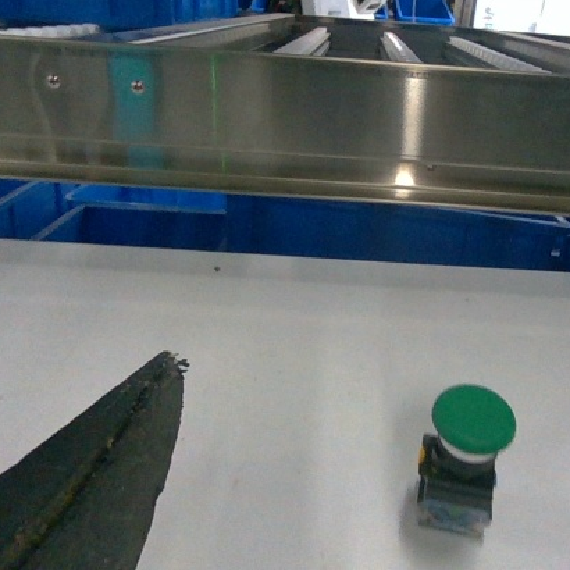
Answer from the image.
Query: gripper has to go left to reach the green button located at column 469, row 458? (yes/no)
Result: No.
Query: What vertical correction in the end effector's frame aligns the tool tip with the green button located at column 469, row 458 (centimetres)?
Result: 13.7 centimetres down.
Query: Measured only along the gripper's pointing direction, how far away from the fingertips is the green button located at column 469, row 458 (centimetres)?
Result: 9.3 centimetres.
